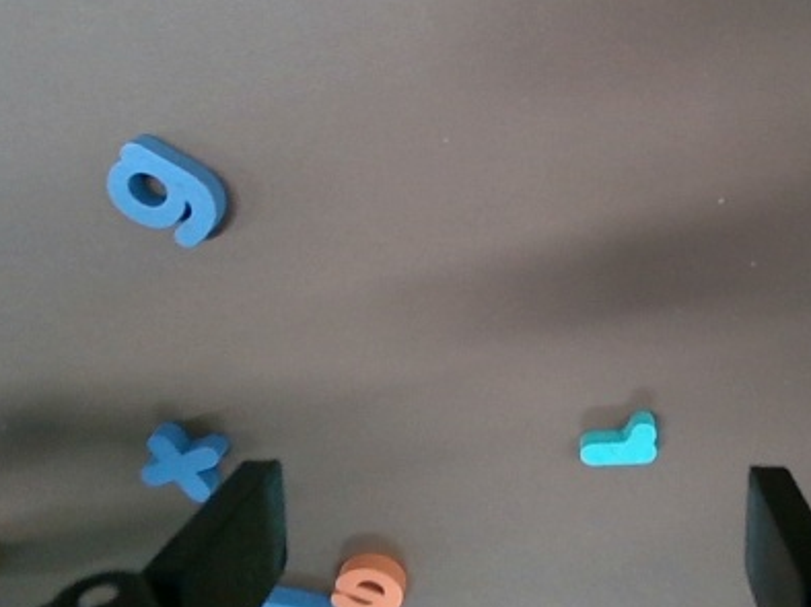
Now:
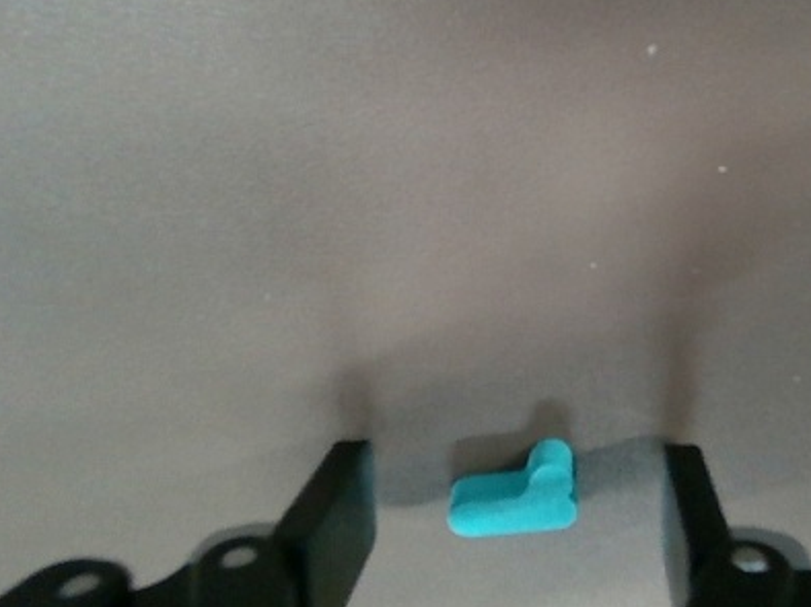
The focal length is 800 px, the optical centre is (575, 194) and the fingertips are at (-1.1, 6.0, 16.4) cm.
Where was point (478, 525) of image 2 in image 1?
[596, 458]
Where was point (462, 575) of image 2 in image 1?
[583, 489]
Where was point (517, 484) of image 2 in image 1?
[621, 435]
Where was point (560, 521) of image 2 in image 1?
[646, 458]
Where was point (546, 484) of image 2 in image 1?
[639, 435]
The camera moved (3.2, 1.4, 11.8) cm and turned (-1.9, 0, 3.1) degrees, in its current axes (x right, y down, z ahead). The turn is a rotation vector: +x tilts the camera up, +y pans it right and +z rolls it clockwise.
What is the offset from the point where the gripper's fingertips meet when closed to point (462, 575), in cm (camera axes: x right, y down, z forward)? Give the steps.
Same point in image 1: (583, 489)
Lens distortion: small
Without the rotation = (583, 489) rotated by (1.9, 0, -3.1) degrees = (598, 458)
Parallax in x = 598 − 462 = 136 px
Pixels from centre = 598 − 575 = 23 px
Depth = (focal length × move right − pixels from centre × move ahead) ÷ parallax = (800 × 3.2 − 23 × 11.8) ÷ 136 = (2560 − 271.4) ÷ 136 = 2288.6 ÷ 136 = 16.8 cm
Right of the camera = (x − centre x) × depth ÷ focal length = (462 − 575) × 16.8 ÷ 800 = -2.4 cm
Down from the camera = (y − centre y) × depth ÷ focal length = (575 − 194) × 16.8 ÷ 800 = 8.0 cm
From the fingertips = (right, down, depth) − fingertips = (-2.4, 8.0, 16.8) − (-1.1, 6.0, 16.4) = (-1.3, 2.0, 0.4) cm
Is that point where the fingertips would close? no
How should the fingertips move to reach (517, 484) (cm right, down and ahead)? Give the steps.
Same point in image 1: (621, 435)
Lens distortion: small
Without the rotation = (621, 435) rotated by (1.9, 0, -3.1) degrees = (633, 404)
Parallax in x = 633 − 517 = 116 px
Pixels from centre = 633 − 575 = 58 px
Depth = (focal length × move right − pixels from centre × move ahead) ÷ parallax = (800 × 3.2 − 58 × 11.8) ÷ 116 = (2560 − 684.4) ÷ 116 = 1875.6 ÷ 116 = 16.2 cm
Right of the camera = (x − centre x) × depth ÷ focal length = (517 − 575) × 16.2 ÷ 800 = -1.2 cm
Down from the camera = (y − centre y) × depth ÷ focal length = (484 − 194) × 16.2 ÷ 800 = 5.9 cm
From the fingertips = (right, down, depth) − fingertips = (-1.2, 5.9, 16.2) − (-1.1, 6.0, 16.4) = (-0.1, -0.1, -0.2) cm
Is that point where the fingertips would close? yes
